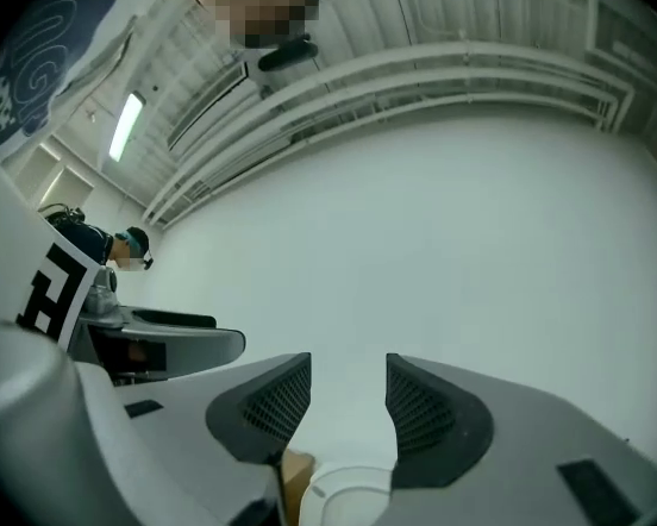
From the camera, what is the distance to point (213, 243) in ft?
4.870

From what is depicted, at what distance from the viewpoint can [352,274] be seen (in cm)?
77.2

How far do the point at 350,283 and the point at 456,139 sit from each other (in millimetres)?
1119

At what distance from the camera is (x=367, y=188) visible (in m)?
0.957

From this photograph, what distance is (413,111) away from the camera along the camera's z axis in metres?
1.088

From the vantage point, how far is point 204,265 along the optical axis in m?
1.402

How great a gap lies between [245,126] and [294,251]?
1306 millimetres

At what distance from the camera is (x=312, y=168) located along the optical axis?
128.4 centimetres

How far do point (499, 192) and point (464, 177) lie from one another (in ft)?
0.618

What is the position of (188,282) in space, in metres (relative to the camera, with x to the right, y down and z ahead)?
(-1.273, 0.170, 1.436)

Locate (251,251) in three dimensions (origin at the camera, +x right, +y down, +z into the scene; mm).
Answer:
(-508, -75, 1158)

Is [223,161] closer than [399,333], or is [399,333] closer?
[399,333]

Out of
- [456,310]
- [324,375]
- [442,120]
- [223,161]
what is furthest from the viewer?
[223,161]

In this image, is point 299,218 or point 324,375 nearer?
point 324,375

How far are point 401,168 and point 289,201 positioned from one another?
753 mm

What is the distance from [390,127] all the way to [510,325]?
1.456 meters

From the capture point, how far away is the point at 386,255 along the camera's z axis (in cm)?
74.0

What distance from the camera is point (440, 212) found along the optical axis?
2.319 feet

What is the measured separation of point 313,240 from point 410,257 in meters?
0.499

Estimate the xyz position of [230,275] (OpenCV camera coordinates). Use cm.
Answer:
(-67.1, 8.2, 116.3)

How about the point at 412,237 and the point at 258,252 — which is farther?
the point at 258,252

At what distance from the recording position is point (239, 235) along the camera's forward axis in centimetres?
132.0

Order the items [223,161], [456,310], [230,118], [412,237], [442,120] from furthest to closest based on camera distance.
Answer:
[223,161] > [230,118] > [442,120] > [412,237] > [456,310]
